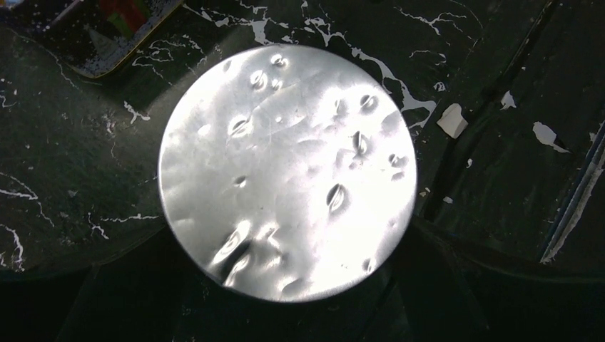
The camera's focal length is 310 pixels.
The physical width of the round silver lid comes out to 8.0cm.
Relative to the camera, the round silver lid sits at a depth of 9.5cm.
